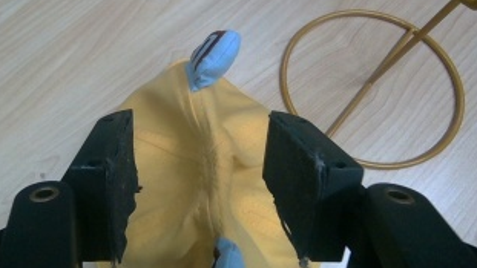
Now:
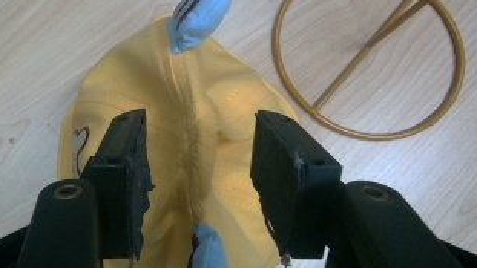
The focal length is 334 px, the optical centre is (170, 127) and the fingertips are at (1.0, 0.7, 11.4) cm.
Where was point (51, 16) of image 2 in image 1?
[79, 63]
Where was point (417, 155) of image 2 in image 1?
[427, 182]
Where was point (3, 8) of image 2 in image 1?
[38, 58]
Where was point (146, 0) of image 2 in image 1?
[163, 48]
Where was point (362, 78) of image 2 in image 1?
[367, 112]
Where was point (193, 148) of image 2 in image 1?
[211, 171]
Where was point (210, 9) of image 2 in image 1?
[223, 53]
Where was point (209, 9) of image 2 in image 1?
[222, 54]
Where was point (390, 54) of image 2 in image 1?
[391, 88]
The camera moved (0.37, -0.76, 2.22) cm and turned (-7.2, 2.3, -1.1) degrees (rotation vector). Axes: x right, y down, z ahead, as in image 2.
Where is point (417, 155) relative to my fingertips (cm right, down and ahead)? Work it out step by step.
Same point in image 1: (427, 182)
Lens distortion: small
Without the rotation = (427, 182) rotated by (7.2, -2.3, 1.1) degrees = (402, 143)
Shift in x = 402 - 417 = -15 px
Pixels from centre = 402 - 170 = 232 px
Depth = (focal length * move right - pixels from centre * move ahead) / shift = (334 * 0.37 - 232 * 2.22) / (-15) = (123.58 - 515.04) / (-15) = -391.46 / (-15) = 26.1 cm
Right of the camera ~ 19.6 cm
Down from the camera ~ 2.2 cm
Offset = (right, down, depth) - fingertips = (19.6, 2.2, 26.1) - (1.0, 0.7, 11.4) = (18.6, 1.5, 14.7) cm
Between the fingers? no
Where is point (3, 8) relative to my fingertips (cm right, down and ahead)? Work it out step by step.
Same point in image 1: (38, 58)
Lens distortion: small
Without the rotation = (38, 58) rotated by (7.2, -2.3, 1.1) degrees = (19, 8)
Shift in x = 19 - 3 = 16 px
Pixels from centre = 19 - 170 = -151 px
Depth = (focal length * move right - pixels from centre * move ahead) / shift = (334 * 0.37 - (-151) * 2.22) / 16 = (123.58 - (-335.22)) / 16 = 458.8 / 16 = 28.7 cm
Right of the camera = (x - centre x) * depth / focal length = (3 - 170) * 28.7 / 334 = -14.3 cm
Down from the camera = (y - centre y) * depth / focal length = (8 - 127) * 28.7 / 334 = -10.2 cm
Offset = (right, down, depth) - fingertips = (-14.3, -10.2, 28.7) - (1.0, 0.7, 11.4) = (-15.3, -10.9, 17.3) cm
Between the fingers? no
